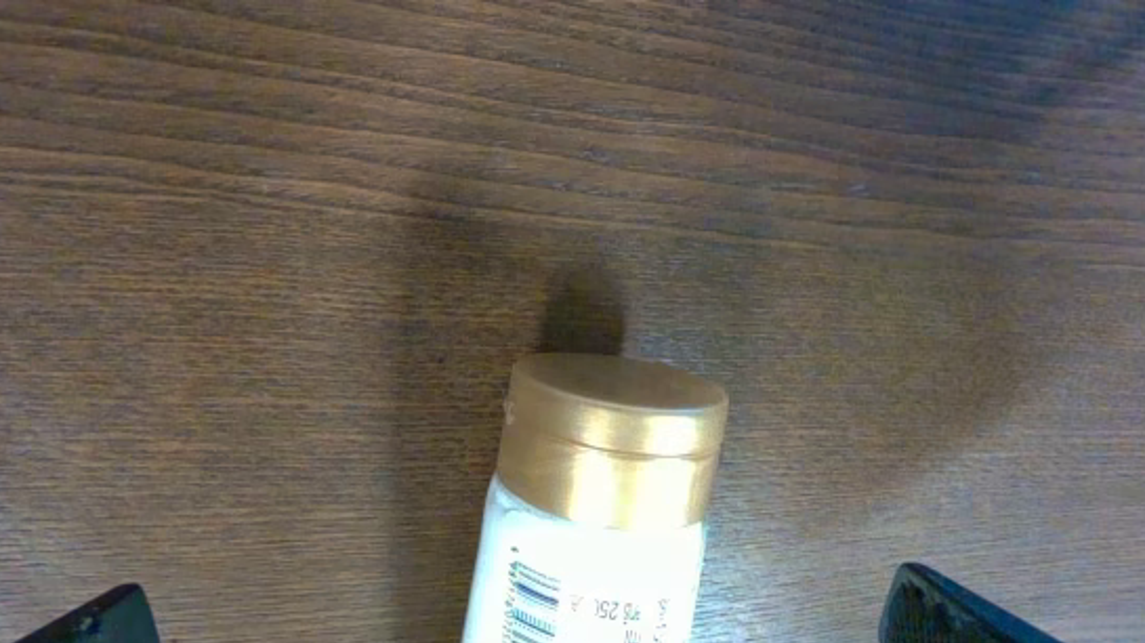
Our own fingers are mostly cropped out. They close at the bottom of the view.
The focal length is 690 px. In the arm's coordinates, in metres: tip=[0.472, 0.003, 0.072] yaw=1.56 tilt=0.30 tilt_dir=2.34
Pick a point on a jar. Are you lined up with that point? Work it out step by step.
Jar: at (578, 620)
Where the gripper would land: (432, 436)
Offset right in the image ≈ 0.025 m
Offset up in the image ≈ -0.027 m
Image right, in the arm's axes = (cos(yaw), sin(yaw)) = (cos(1.56), sin(1.56)) = (0.011, 1.000)
Image up, in the arm's axes = (-sin(yaw), cos(yaw)) = (-1.000, 0.011)
Move = offset right × image right + offset up × image up = 0.025 × (0.011, 1.000) + (-0.027) × (-1.000, 0.011) = (0.027, 0.025) m
Target = tip + move = (0.472, 0.003) + (0.027, 0.025) = (0.499, 0.028) m
Distance to move = √(0.027² + 0.025²) = 0.037 m
Lined up (within 0.02 m)? 0.037 ≥ 0.02, so no
